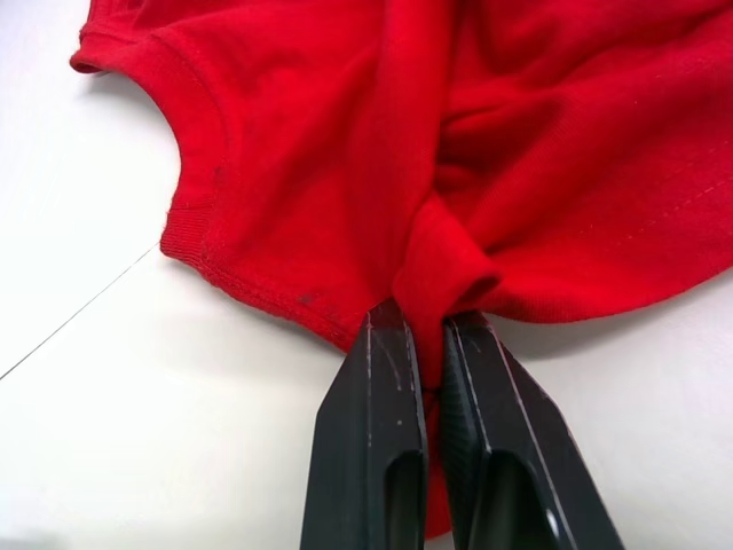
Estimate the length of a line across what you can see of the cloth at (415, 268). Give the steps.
Actual span ≈ 11.6 cm
Endpoints: (196, 268), (725, 268)
Apparent span = 725 - 196 = 529 px
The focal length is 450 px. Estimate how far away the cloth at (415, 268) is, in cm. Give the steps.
Depth = focal length · actual span / apparent span = 450 · 11.6 / 529 = 9.9 cm
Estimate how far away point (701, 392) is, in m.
0.084
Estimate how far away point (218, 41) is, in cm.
15.9
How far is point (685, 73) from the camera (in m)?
0.084
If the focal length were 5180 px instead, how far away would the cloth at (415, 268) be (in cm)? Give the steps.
Depth = focal length · actual span / apparent span = 5180 · 11.6 / 529 = 113.6 cm
